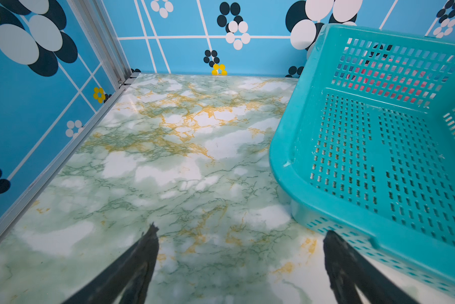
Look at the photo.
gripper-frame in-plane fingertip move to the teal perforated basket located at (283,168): Right: 3 cm and up: 2 cm.
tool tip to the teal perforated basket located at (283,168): 5 cm.
